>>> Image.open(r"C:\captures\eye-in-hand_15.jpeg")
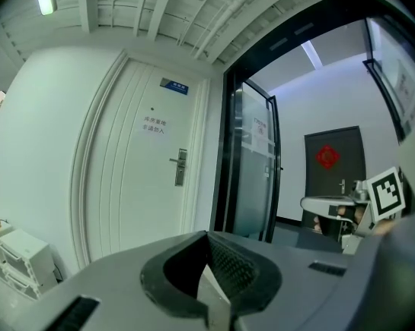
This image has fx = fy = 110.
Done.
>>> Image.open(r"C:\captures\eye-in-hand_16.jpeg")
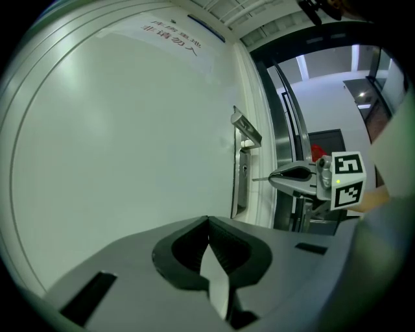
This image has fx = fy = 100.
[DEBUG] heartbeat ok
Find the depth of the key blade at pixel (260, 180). Approx. 28.8 centimetres
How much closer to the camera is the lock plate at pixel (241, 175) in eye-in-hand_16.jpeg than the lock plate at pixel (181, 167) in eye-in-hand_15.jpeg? 75.7 centimetres
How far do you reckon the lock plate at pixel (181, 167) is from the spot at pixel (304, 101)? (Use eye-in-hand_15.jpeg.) Approx. 473.8 centimetres
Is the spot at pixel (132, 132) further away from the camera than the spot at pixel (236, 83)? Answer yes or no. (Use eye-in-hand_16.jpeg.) No
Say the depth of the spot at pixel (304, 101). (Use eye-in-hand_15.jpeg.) Approx. 302.1 centimetres
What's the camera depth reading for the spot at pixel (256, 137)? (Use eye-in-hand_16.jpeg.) Approx. 20.9 centimetres
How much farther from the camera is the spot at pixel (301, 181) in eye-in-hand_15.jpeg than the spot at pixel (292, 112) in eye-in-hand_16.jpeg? 180.8 centimetres
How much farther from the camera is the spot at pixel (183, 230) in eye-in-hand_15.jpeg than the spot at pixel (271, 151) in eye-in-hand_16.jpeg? 59.2 centimetres
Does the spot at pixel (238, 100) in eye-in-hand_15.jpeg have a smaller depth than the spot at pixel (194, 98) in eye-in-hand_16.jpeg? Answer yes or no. No
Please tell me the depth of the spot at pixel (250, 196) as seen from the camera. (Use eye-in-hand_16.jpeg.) Approx. 29.0 centimetres
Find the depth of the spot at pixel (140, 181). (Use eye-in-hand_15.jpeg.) Approx. 83.0 centimetres
